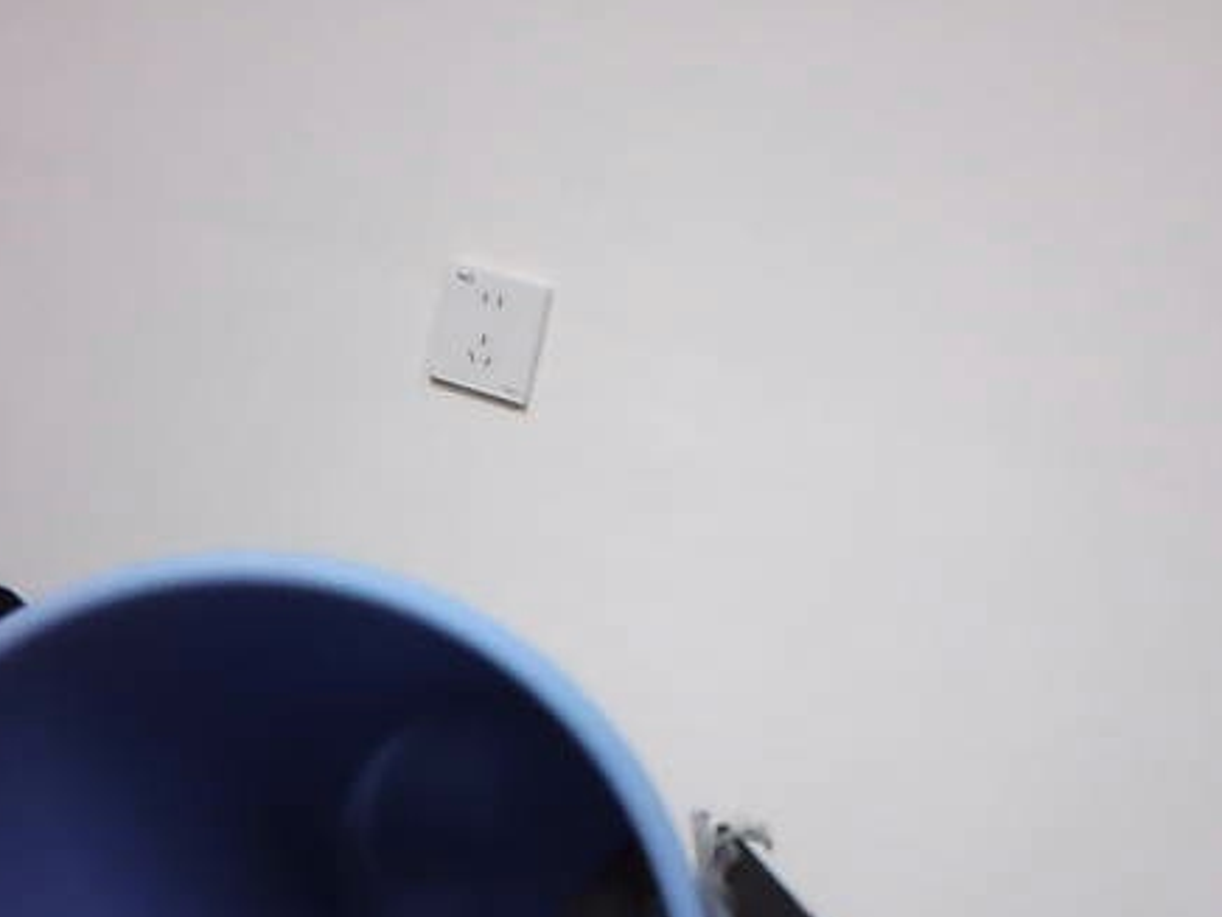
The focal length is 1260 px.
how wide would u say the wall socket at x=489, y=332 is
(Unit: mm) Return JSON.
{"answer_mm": 85}

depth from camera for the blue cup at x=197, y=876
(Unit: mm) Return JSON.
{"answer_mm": 173}

